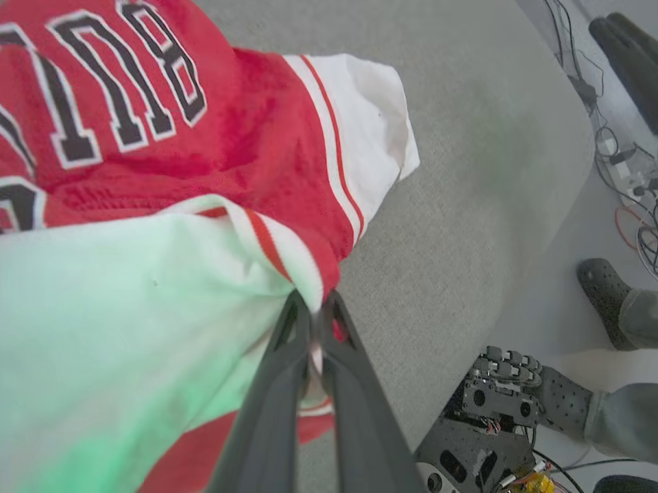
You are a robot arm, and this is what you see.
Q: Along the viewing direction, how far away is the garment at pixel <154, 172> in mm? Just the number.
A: 160
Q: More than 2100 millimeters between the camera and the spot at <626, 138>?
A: No
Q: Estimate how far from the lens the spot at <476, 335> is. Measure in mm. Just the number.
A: 276
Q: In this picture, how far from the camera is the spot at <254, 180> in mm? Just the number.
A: 169
